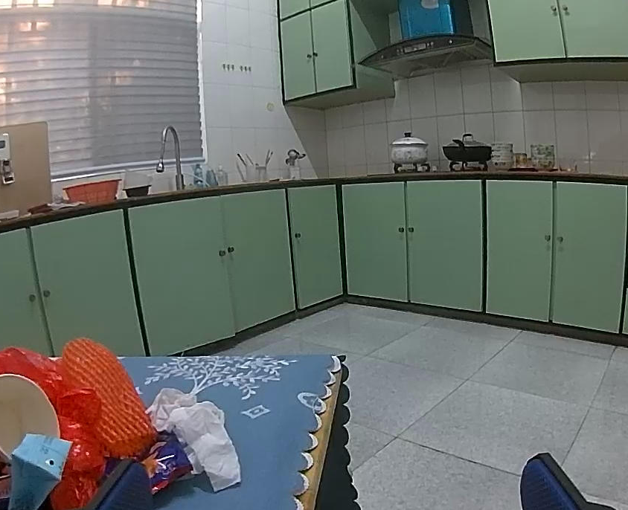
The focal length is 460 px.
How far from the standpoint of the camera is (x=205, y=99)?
2.71 metres

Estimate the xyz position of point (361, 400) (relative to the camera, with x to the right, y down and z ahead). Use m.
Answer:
(0.166, 0.510, 1.549)

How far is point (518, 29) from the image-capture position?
1970mm

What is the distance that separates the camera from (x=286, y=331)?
241.1 cm

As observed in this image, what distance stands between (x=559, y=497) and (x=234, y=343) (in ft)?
7.49

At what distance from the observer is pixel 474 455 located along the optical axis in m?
1.13

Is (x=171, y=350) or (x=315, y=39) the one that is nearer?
(x=171, y=350)

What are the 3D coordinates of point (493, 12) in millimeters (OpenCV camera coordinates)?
(906, -1320, 2038)

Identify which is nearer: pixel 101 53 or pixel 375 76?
pixel 101 53

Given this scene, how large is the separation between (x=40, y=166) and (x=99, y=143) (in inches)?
21.23

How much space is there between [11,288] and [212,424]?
1.53 metres

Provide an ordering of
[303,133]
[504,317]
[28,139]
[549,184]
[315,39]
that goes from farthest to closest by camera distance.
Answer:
[303,133], [315,39], [504,317], [549,184], [28,139]

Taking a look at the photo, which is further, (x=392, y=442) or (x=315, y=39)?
(x=315, y=39)

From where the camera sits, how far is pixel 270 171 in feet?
10.16

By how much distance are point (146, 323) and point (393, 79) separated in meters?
2.26

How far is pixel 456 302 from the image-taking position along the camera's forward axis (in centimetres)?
238.2

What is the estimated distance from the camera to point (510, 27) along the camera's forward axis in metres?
2.00

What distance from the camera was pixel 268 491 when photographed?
13.13 inches

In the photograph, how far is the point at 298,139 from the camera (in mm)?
3297

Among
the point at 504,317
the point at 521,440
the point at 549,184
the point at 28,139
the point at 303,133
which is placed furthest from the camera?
the point at 303,133

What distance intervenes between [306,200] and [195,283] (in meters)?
0.86

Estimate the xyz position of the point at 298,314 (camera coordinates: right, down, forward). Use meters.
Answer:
(-0.088, 0.339, 2.619)

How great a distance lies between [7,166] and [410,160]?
216.9cm
